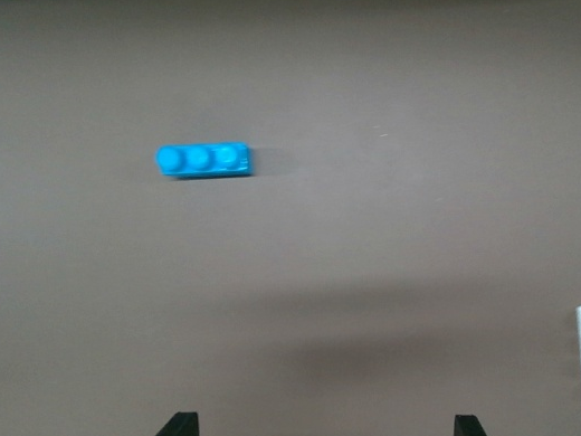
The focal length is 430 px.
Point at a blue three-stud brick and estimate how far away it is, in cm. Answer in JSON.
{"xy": [216, 160], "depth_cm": 47.9}
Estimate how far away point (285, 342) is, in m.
0.541
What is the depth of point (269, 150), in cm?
51.8
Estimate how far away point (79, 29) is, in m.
0.500
